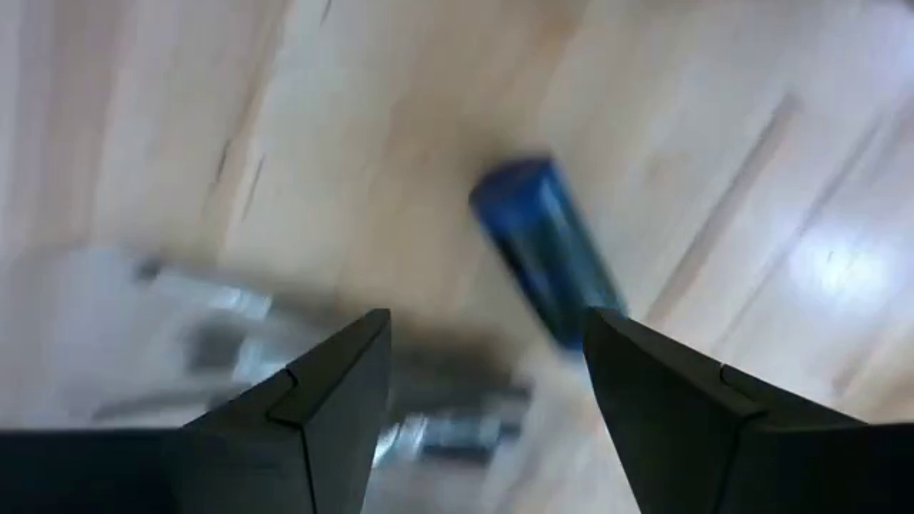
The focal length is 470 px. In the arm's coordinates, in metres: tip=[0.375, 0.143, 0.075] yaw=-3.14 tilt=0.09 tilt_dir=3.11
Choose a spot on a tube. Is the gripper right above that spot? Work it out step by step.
Tube: pixel (546, 271)
Where the gripper would land: (463, 229)
Error right in the picture ~ 0.026 m
Error up in the picture ~ -0.007 m
Picture right, in the arm's axes = (cos(yaw), sin(yaw)) = (cos(-3.14), sin(-3.14)) = (-1.000, -0.002)
Picture up, in the arm's axes = (-sin(yaw), cos(yaw)) = (0.002, -1.000)
Move = error right * picture right + error up * picture up = 0.026 * (-1.000, -0.002) + (-0.007) * (0.002, -1.000) = (-0.026, 0.007) m
Target = tip + move = (0.375, 0.143) + (-0.026, 0.007) = (0.349, 0.150) m
Distance to move = sqrt((-0.026)**2 + 0.007**2) = 0.027 m
Lined up (within 0.02 m)? 0.027 >= 0.02, so no
